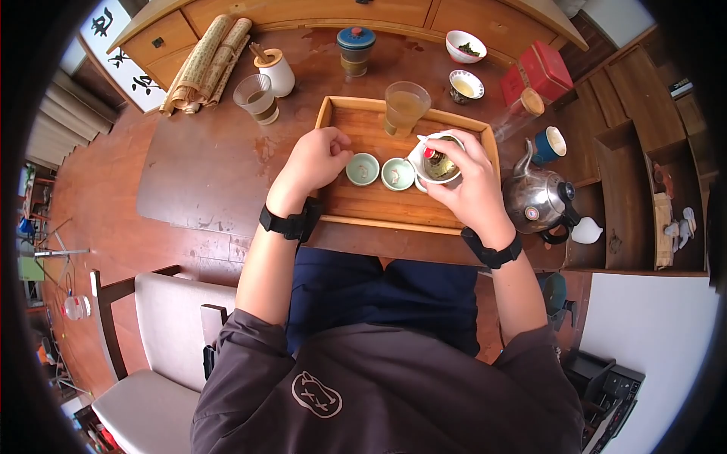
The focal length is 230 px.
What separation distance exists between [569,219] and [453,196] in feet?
0.88

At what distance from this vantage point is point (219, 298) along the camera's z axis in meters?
0.65

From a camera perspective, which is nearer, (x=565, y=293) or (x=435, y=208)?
(x=435, y=208)

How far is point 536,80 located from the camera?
34.2 cm

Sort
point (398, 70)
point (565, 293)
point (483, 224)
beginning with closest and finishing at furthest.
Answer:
point (483, 224), point (398, 70), point (565, 293)

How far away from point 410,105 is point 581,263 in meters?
1.93

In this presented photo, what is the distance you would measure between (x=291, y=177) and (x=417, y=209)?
0.24 m

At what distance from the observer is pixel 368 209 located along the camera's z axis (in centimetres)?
41.4

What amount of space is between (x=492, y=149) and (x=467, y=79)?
0.600ft

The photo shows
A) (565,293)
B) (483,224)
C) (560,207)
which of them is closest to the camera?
(483,224)

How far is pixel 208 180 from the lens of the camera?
1.309 feet

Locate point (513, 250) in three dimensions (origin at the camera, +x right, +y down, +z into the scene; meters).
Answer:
(0.190, 0.022, 0.269)

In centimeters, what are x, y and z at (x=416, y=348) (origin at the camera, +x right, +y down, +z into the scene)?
(7.4, 18.6, 34.3)

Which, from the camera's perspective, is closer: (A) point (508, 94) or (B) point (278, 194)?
(B) point (278, 194)

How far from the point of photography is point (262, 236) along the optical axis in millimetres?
292

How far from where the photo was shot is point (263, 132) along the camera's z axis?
421mm

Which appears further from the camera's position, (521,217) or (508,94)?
(508,94)

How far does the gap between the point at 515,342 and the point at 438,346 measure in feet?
0.46

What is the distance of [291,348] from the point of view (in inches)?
17.72

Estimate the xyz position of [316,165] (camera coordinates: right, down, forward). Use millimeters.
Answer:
(-71, -91, 291)

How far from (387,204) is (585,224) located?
1788 millimetres

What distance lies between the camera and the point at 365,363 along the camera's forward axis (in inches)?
12.63

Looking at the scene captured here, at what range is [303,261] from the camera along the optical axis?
1.749 feet
